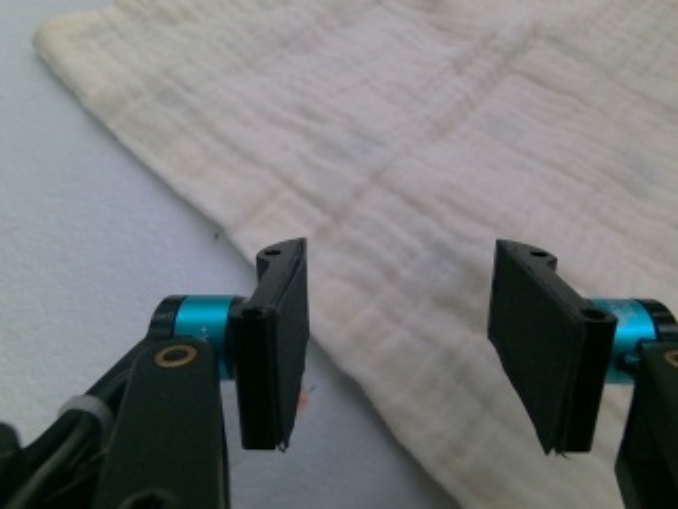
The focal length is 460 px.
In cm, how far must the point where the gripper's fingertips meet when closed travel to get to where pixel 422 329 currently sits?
2.0

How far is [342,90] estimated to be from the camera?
180mm

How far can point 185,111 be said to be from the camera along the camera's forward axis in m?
0.173

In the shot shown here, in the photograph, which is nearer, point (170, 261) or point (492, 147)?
point (170, 261)

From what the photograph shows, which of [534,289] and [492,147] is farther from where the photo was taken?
[492,147]

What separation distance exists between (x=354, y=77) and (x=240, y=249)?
3.58 inches

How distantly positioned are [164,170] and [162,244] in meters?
0.031

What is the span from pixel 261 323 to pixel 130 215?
0.095m

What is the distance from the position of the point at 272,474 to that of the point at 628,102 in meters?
0.186

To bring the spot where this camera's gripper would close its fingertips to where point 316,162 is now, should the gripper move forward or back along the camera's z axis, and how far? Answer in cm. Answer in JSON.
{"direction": "forward", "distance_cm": 4.6}

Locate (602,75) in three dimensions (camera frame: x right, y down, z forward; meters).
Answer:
(0.111, -0.076, 0.188)

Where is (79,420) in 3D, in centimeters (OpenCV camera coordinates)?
(-3.4, 2.2, 6.2)

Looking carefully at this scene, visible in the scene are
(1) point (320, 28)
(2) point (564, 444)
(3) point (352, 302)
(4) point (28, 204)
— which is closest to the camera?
(2) point (564, 444)

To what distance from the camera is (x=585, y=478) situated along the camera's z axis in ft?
0.337

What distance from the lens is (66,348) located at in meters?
0.121

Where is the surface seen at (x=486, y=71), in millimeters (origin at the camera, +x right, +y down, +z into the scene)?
(61, -76, 188)

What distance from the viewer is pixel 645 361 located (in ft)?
0.211

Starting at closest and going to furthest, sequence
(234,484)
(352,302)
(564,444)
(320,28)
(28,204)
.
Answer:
(564,444) < (234,484) < (352,302) < (28,204) < (320,28)

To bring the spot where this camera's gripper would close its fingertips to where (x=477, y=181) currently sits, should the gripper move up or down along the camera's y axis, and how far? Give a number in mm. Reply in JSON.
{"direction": "up", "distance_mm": 31}

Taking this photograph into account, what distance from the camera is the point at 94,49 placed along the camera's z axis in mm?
194

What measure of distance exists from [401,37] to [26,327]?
0.177 metres

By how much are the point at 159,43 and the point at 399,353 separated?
0.167 metres

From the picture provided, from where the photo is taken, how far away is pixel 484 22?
0.684 ft

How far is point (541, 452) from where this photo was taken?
10.6cm

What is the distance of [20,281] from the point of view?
13.3cm

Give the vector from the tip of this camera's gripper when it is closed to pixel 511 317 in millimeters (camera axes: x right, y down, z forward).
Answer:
(20, 6, -23)

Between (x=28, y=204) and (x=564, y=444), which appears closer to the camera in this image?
(x=564, y=444)
